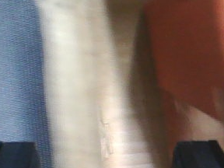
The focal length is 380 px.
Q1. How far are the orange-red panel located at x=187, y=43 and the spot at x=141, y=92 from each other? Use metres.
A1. My estimate is 0.112 metres.

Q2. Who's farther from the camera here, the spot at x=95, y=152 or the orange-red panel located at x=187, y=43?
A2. The orange-red panel located at x=187, y=43 is the more distant one.

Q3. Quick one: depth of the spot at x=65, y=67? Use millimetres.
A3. That's 108 millimetres.

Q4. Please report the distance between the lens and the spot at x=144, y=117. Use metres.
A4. It's about 0.268 metres away.

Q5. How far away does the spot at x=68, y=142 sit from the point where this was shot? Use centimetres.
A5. I'd estimate 12.5 centimetres.

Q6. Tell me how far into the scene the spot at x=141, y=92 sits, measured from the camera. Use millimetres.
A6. About 267 millimetres from the camera.

